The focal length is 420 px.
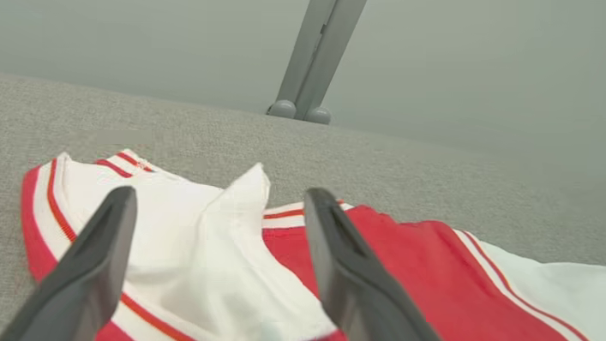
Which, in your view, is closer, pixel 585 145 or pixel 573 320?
pixel 573 320

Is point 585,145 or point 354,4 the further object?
point 585,145

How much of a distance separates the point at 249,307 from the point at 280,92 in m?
0.55

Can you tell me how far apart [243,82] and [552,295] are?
49.2 centimetres

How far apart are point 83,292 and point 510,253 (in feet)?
0.94

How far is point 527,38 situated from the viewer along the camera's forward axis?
0.71 m

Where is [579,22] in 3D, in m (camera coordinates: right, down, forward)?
(0.404, -0.220, 0.712)

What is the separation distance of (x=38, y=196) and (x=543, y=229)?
33.7 centimetres

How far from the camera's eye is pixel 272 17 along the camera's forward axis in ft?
1.93

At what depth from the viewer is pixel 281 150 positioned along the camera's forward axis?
1.031ft

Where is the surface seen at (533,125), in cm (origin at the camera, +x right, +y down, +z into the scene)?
(39.4, -7.8, 82.3)

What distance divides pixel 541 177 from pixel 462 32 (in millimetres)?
325

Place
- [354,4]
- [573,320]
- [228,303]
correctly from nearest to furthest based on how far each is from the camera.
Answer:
[228,303] → [573,320] → [354,4]

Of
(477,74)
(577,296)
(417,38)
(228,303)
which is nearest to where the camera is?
(228,303)

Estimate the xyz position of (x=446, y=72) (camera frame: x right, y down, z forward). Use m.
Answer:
(0.217, -0.153, 0.713)

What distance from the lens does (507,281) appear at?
247mm

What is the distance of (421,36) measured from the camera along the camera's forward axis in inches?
26.11

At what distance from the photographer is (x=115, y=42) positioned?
547 mm

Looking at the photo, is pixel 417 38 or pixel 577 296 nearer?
pixel 577 296

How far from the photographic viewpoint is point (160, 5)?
53.6cm

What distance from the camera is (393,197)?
30.7cm

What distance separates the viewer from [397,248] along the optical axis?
24.3cm

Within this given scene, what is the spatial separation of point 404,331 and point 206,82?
0.59m
